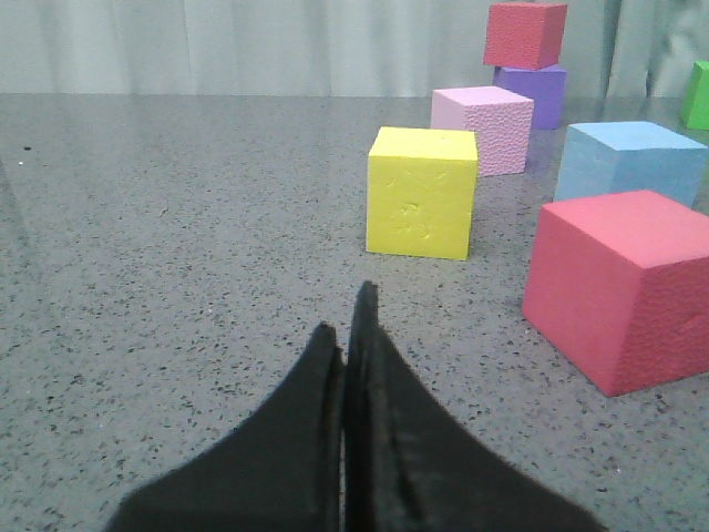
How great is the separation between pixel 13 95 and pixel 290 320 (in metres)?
0.662

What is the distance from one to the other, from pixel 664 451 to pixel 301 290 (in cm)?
17.3

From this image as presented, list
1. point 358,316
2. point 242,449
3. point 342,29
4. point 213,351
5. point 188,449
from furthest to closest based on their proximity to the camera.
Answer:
point 342,29 → point 213,351 → point 188,449 → point 358,316 → point 242,449

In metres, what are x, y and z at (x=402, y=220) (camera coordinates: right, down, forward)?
(0.027, -0.012, 0.314)

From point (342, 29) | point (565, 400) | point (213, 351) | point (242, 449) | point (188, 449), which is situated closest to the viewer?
point (242, 449)

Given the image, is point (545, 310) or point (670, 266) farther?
point (545, 310)

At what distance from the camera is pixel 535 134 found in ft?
1.844

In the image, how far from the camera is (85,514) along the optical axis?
0.170 meters

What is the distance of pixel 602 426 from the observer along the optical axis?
20.3 cm

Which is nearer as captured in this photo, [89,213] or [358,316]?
[358,316]

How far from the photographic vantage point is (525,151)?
1.473ft

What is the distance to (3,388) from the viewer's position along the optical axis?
0.723 ft

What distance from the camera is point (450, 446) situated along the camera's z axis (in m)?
0.074

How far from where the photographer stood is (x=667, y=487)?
17.9 cm

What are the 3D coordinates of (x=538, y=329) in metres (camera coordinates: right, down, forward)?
(0.086, 0.041, 0.255)

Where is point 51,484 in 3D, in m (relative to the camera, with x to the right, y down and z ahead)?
(-0.099, 0.080, 0.179)

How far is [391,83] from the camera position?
72.7 cm

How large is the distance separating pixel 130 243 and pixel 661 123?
1.831 ft

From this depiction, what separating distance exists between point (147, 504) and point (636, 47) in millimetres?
798

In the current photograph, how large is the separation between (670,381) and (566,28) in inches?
22.82

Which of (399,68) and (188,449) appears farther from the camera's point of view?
(399,68)

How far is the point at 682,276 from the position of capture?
0.200m

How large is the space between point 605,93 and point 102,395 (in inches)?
28.33
